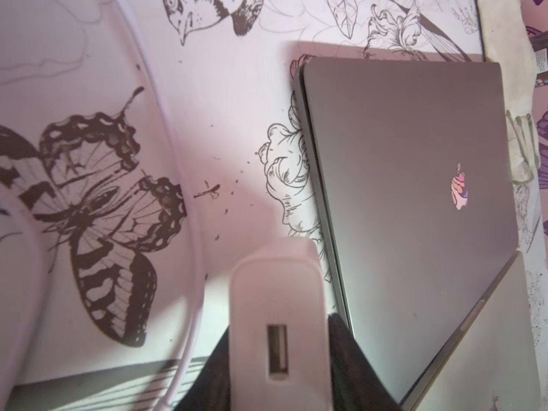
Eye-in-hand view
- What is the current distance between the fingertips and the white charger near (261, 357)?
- 3.4 cm
